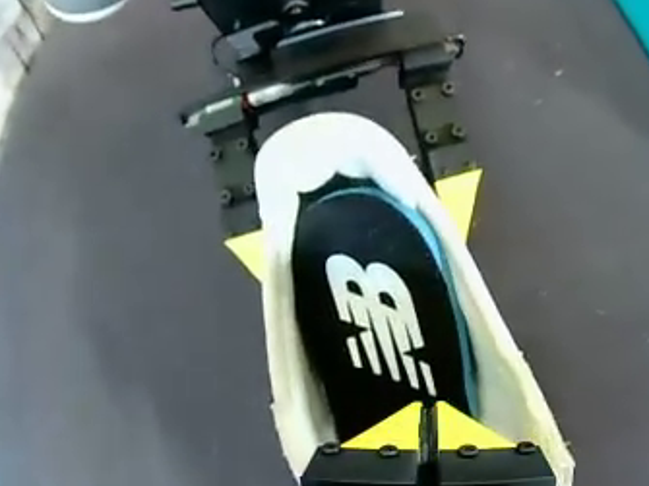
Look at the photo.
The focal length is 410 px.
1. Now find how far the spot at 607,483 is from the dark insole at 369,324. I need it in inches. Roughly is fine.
6 in.
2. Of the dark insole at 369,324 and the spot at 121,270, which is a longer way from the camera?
The spot at 121,270.
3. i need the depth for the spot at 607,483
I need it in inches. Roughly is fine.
6 in.
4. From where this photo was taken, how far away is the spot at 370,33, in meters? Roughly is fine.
0.16 m.
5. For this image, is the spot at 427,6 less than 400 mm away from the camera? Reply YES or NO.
YES.
